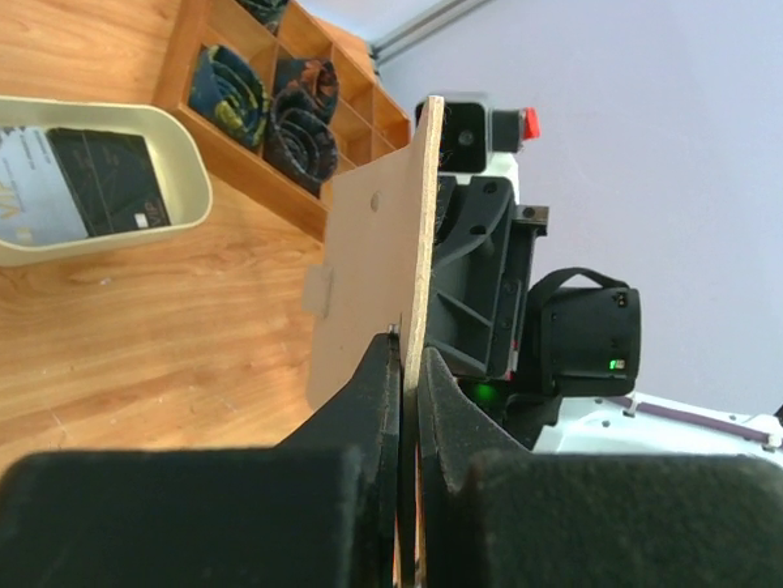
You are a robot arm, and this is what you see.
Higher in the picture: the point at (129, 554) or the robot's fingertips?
The robot's fingertips.
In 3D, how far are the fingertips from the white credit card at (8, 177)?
36.1 centimeters.
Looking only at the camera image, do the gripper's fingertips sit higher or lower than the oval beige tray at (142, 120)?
Lower.
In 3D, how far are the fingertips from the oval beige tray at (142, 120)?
40.8 centimeters.
